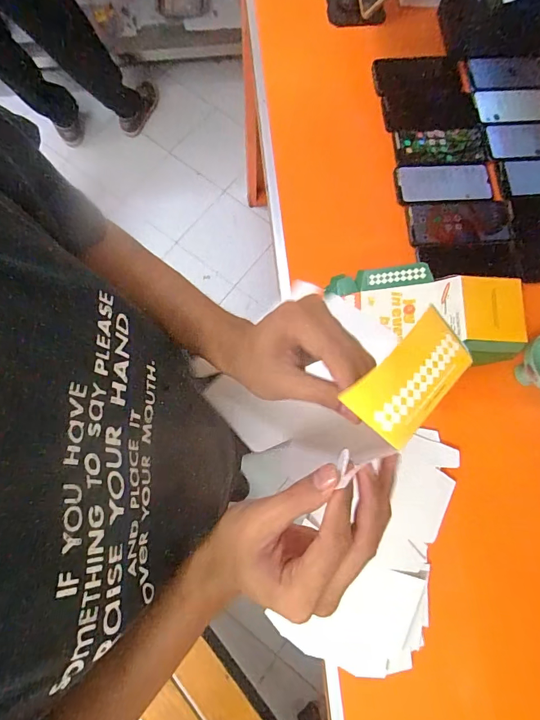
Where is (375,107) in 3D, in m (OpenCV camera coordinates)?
(0.280, -0.671, 1.088)

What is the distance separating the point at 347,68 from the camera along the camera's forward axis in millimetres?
1034

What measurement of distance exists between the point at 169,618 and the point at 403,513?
39.6cm

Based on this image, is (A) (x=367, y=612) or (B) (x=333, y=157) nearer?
(A) (x=367, y=612)

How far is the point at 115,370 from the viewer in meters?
0.262

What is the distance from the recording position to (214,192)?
175.6 centimetres

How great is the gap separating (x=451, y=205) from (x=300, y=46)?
678 millimetres

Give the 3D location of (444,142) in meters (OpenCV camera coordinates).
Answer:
(0.309, -0.385, 0.725)

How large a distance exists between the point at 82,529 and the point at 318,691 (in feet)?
4.889

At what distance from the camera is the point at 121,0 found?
1924 mm

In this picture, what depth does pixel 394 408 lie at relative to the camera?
9.60 inches

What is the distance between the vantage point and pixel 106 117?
5.878 feet

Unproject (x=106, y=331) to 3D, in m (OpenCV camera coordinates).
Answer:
(-0.102, -0.018, 0.255)

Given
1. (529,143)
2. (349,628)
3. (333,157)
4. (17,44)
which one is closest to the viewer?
(349,628)

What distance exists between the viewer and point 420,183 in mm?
717

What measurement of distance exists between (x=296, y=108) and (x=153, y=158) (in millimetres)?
872

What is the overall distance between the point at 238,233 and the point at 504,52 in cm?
115.3

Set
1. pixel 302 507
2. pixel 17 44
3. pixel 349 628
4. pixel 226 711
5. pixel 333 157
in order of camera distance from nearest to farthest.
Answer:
pixel 302 507 → pixel 349 628 → pixel 226 711 → pixel 333 157 → pixel 17 44

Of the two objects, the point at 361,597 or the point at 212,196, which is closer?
the point at 361,597

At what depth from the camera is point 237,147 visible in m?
1.834

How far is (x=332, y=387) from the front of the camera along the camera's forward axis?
0.270 metres

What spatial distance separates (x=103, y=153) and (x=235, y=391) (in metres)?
1.860

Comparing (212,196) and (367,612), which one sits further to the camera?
(212,196)
